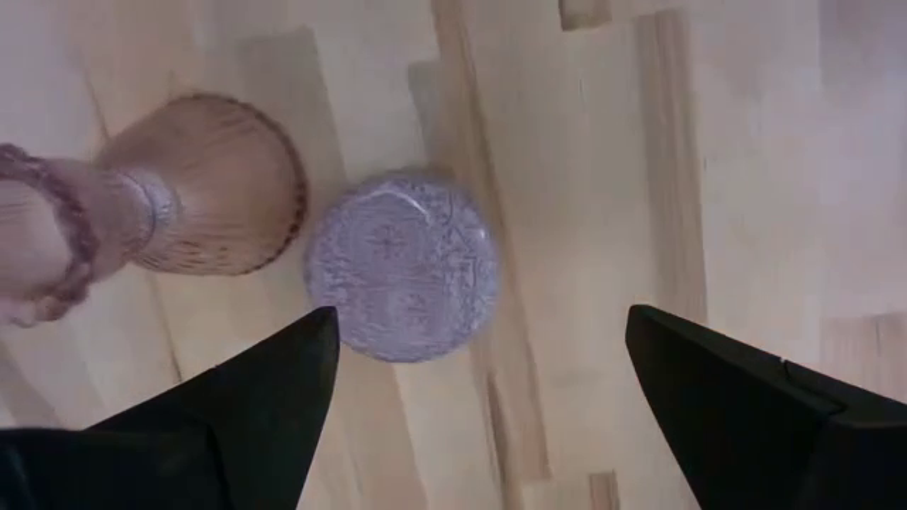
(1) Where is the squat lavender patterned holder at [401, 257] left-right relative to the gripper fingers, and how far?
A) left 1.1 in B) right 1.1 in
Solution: A) left 1.1 in
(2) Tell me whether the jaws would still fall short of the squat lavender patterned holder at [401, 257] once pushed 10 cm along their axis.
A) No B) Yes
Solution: A) No
